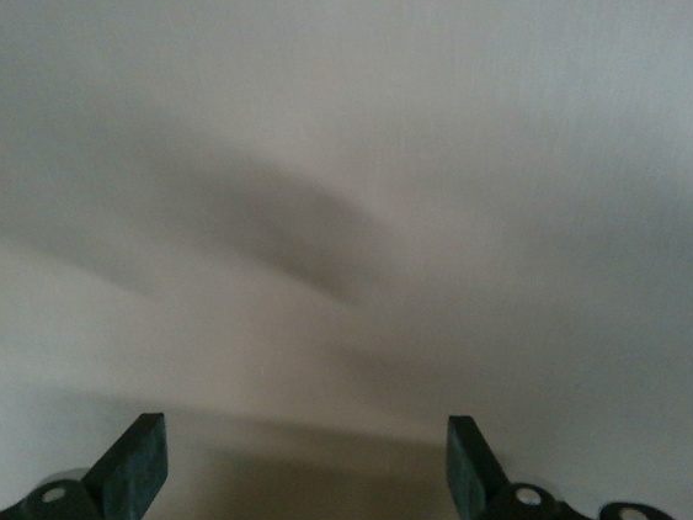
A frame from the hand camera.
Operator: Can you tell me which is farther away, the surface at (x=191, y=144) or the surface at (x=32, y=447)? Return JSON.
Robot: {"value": "surface at (x=32, y=447)"}
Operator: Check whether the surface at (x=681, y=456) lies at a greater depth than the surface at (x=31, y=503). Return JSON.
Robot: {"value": true}
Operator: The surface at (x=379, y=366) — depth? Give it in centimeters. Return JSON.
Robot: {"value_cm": 24.5}
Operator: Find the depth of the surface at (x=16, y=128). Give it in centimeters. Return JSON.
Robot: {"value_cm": 19.6}
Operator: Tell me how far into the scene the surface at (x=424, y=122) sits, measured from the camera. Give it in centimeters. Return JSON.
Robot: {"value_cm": 18.8}
